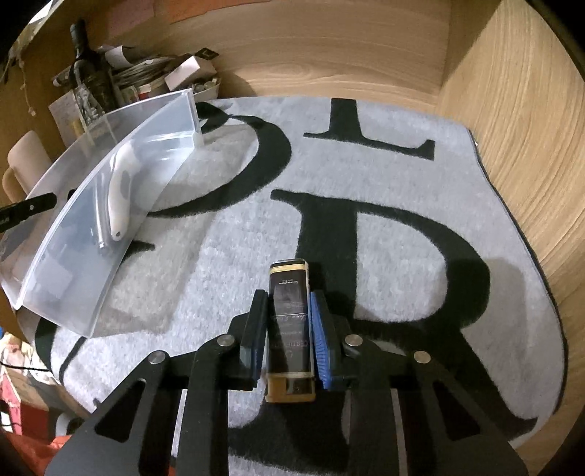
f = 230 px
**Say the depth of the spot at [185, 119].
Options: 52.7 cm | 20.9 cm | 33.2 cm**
20.9 cm

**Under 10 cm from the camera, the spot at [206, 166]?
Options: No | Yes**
No

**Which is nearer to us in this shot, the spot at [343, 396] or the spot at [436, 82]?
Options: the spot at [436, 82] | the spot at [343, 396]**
the spot at [343, 396]

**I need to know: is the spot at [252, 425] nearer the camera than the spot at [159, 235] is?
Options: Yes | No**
Yes

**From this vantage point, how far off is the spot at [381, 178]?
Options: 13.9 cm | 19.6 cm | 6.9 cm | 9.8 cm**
19.6 cm

